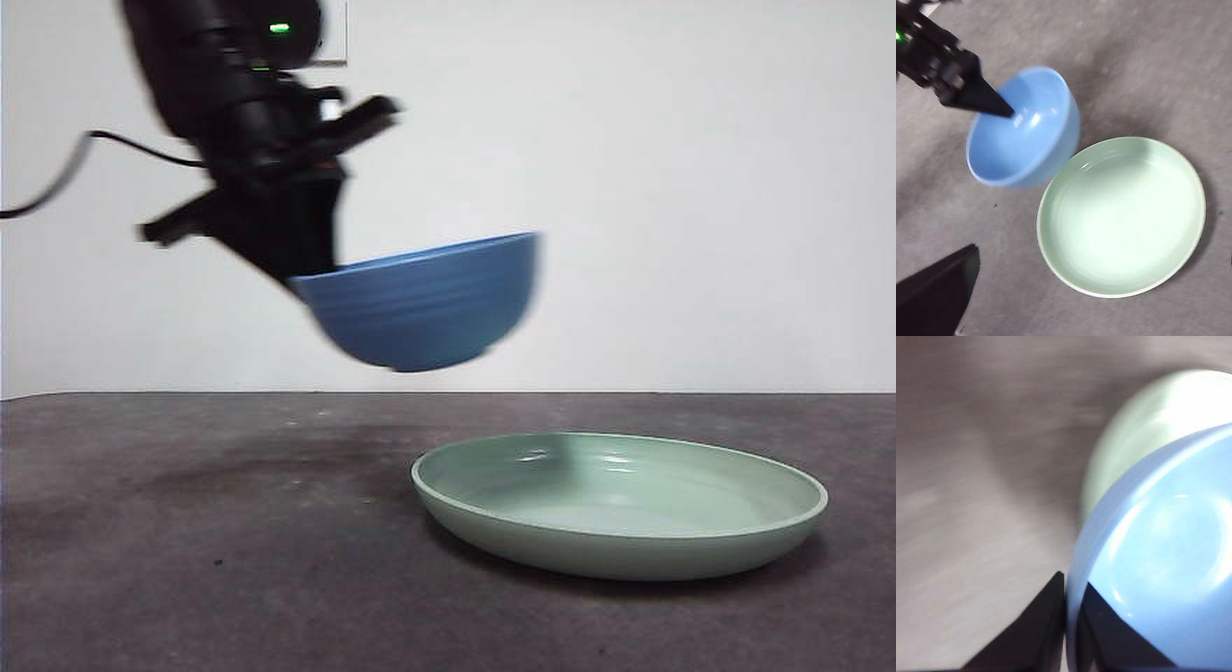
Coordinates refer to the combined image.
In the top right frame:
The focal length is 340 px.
**How far must the end effector move forward until its tips are level with the blue bowl at pixel [1023, 127]?**
12.1 inches

**How far is the green plate at pixel [1121, 216] from the end effector fingertips?**
11.6 inches

**The blue bowl at pixel [1023, 127] is on the left or the right of the end effector?**
left

